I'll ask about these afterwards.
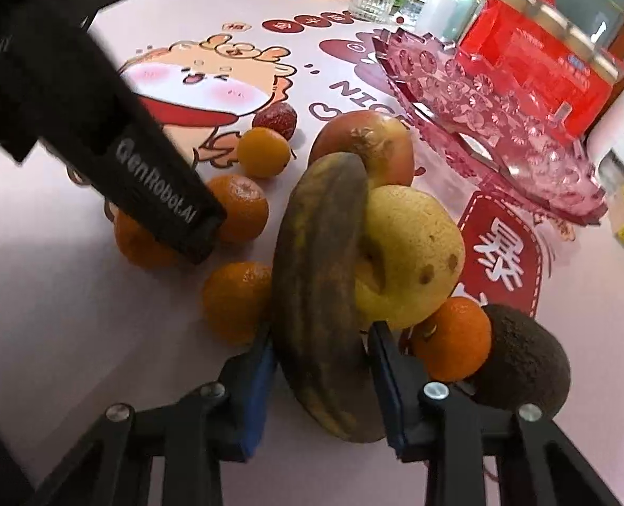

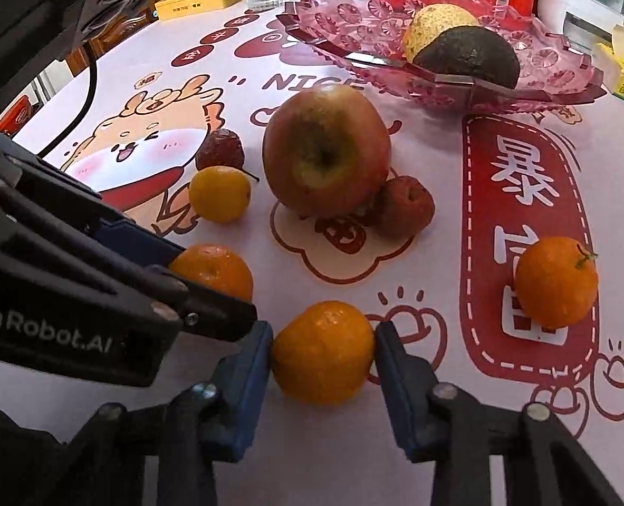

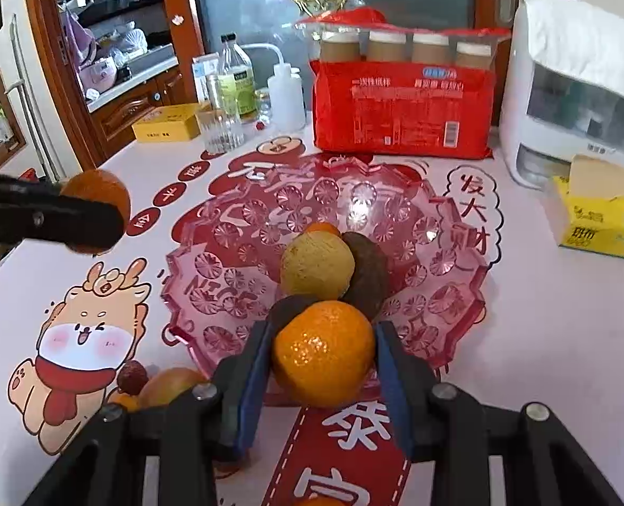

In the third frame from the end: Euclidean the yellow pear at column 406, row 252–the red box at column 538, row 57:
519 millimetres
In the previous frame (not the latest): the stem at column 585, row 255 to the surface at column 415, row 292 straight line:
86 millimetres
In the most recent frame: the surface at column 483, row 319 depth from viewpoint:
276 millimetres
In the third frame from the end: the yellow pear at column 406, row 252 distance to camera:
119 millimetres
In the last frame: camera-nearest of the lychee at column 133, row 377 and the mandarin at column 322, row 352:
The mandarin
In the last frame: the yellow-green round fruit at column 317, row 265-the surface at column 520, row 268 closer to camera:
The yellow-green round fruit at column 317, row 265
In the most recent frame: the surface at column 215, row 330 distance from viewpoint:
245 millimetres
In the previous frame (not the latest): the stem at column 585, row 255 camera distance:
106 millimetres
